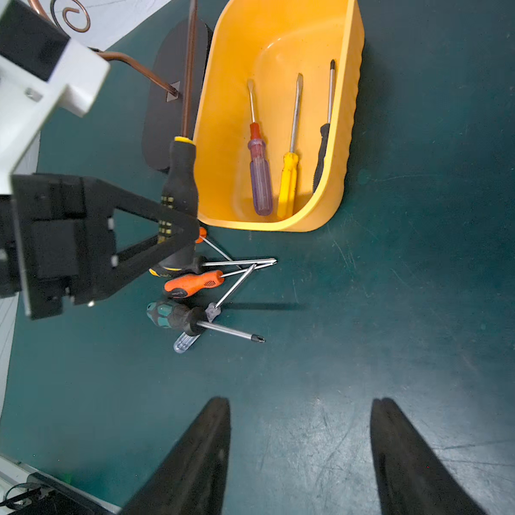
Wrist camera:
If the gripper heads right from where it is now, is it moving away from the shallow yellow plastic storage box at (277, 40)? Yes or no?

Yes

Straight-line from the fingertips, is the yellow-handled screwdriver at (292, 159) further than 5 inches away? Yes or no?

Yes

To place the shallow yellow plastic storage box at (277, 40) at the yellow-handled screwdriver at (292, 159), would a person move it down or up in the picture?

Down

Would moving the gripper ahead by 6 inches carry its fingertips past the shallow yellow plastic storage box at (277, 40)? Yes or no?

No

